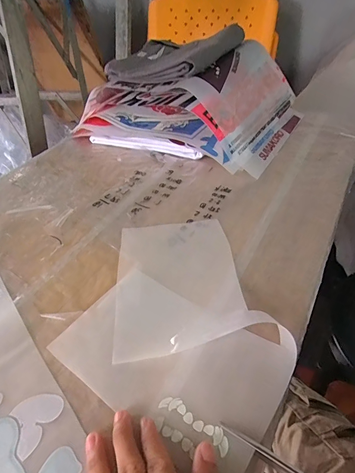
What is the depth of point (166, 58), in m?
0.573
